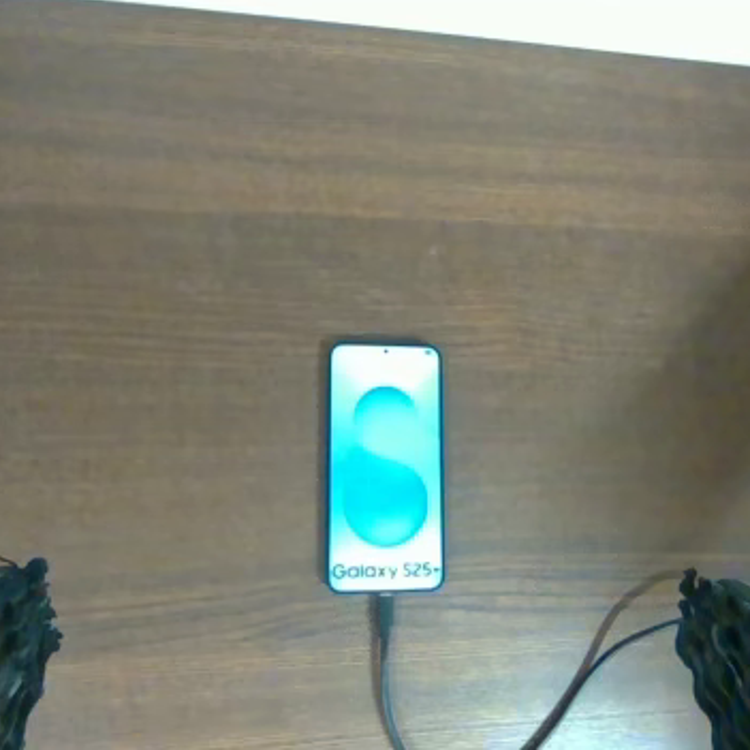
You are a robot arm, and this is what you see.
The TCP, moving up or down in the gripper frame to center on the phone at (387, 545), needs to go 22.3 cm down.
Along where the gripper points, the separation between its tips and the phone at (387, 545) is 27.3 cm.
